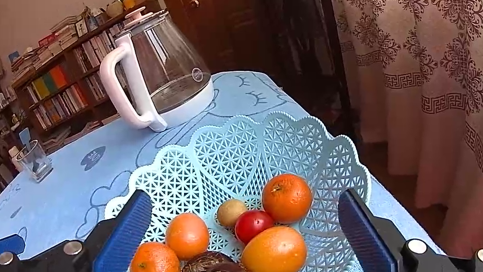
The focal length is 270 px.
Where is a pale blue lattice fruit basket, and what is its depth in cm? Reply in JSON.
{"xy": [229, 161], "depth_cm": 26.6}
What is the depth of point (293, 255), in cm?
14.7
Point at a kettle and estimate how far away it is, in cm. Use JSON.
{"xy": [170, 79], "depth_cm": 42.7}
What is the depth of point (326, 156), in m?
0.200
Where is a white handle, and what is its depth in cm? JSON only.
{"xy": [148, 118], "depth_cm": 41.1}
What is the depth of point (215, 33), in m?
1.946
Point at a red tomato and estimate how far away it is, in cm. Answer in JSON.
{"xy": [251, 223], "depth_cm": 18.3}
